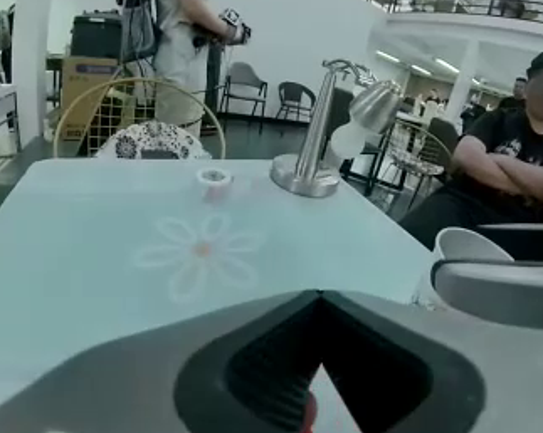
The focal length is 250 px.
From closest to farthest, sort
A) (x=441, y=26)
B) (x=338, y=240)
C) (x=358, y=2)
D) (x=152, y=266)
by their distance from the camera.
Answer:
1. (x=152, y=266)
2. (x=338, y=240)
3. (x=358, y=2)
4. (x=441, y=26)

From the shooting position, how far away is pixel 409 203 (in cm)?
203.7

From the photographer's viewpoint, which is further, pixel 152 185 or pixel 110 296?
pixel 152 185

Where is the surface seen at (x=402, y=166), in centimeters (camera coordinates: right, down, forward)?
(84.7, -30.4, 148.0)

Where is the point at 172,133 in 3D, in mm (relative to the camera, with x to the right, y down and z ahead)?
(-370, -292, 886)

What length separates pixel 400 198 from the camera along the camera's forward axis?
2.089 meters

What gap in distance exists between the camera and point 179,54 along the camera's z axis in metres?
0.870

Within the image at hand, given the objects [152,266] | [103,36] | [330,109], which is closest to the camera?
[152,266]

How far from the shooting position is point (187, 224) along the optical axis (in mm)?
354

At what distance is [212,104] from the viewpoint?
2.411 m

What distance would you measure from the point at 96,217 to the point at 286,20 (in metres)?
3.333

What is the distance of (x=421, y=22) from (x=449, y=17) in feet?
2.334

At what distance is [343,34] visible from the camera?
292.3 centimetres

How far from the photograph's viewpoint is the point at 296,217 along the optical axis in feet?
1.357

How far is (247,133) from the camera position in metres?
2.914

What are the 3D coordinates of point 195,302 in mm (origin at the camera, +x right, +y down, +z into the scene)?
(-77, 88, 259)

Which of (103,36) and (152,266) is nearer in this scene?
(152,266)

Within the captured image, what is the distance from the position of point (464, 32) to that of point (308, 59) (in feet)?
9.533

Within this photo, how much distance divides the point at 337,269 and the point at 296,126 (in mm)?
3501

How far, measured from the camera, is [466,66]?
9.983 feet

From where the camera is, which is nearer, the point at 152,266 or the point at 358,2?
the point at 152,266

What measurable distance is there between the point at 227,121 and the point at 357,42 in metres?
2.281

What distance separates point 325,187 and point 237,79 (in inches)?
109.80
